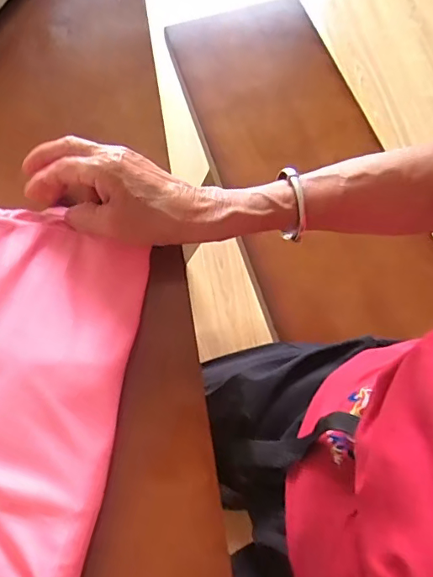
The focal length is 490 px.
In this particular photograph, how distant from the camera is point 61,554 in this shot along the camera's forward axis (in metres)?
0.289

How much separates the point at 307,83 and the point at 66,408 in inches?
24.87

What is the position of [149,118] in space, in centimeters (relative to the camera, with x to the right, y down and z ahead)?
(-6.0, -15.2, 41.6)

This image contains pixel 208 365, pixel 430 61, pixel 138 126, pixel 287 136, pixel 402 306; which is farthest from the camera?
pixel 430 61

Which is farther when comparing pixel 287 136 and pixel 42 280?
pixel 287 136

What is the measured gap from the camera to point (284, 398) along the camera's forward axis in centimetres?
53.5

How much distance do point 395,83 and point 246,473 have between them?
115.7 centimetres

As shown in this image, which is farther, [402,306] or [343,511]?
[402,306]

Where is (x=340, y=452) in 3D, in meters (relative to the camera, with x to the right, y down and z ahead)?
(0.092, 0.123, 0.407)

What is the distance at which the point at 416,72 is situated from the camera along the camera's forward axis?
50.92 inches

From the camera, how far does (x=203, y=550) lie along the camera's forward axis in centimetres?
31.8

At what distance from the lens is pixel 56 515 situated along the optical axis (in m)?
0.294

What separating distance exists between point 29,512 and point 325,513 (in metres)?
0.216

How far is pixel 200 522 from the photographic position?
325 mm

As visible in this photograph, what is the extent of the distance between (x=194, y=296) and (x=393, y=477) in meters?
0.744

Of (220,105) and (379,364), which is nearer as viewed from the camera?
(379,364)

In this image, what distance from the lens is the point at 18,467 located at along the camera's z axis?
0.971ft

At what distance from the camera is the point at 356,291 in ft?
2.159

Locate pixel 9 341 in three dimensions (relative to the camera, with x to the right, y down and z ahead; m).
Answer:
(-0.138, 0.034, 0.315)

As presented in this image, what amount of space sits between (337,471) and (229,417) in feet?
0.542

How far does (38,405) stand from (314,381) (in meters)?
0.311

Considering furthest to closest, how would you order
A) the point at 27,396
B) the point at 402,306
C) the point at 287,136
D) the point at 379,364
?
the point at 287,136 → the point at 402,306 → the point at 379,364 → the point at 27,396

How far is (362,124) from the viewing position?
746 millimetres
